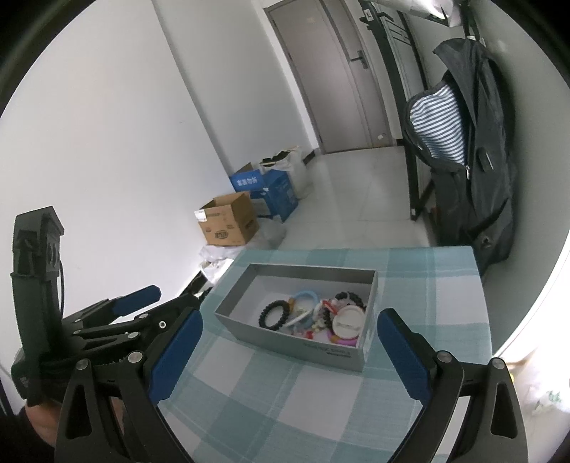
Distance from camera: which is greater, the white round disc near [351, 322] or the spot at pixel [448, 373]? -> The white round disc near [351, 322].
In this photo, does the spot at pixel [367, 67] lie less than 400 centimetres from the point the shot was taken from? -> Yes.
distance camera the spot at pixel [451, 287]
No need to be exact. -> 22 centimetres.
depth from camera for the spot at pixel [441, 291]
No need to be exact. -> 23 centimetres.
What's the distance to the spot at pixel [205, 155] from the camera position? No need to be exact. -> 114 centimetres.
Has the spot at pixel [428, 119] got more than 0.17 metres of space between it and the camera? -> Yes.
